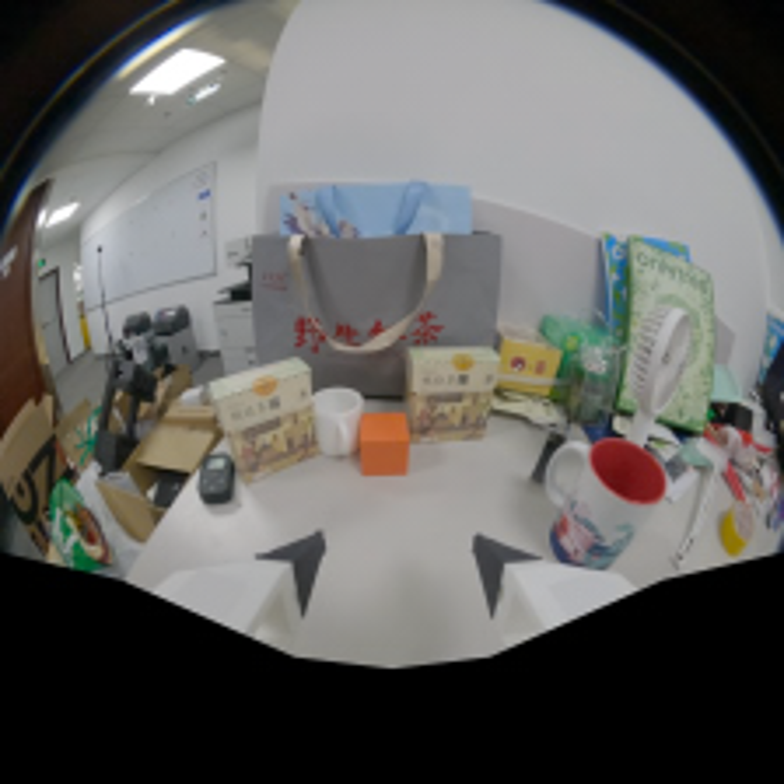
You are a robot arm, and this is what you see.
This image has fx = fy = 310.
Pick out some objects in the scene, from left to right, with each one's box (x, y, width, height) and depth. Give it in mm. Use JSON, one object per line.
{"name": "cardboard box", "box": [98, 406, 122, 136], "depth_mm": 1218}
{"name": "cardboard box", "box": [210, 357, 108, 126], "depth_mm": 281}
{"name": "gray paper bag", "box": [252, 234, 248, 162], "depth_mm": 334}
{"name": "light blue gift bag", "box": [280, 182, 192, 56], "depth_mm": 355}
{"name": "small white mug", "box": [312, 388, 52, 67], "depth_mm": 309}
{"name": "orange cube", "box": [360, 413, 50, 63], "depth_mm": 299}
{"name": "cardboard box", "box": [406, 346, 94, 98], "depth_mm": 328}
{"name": "yellow box", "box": [497, 326, 67, 70], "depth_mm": 399}
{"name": "green snack bag", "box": [539, 315, 70, 87], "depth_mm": 388}
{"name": "white mug with red interior", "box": [546, 438, 122, 132], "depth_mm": 212}

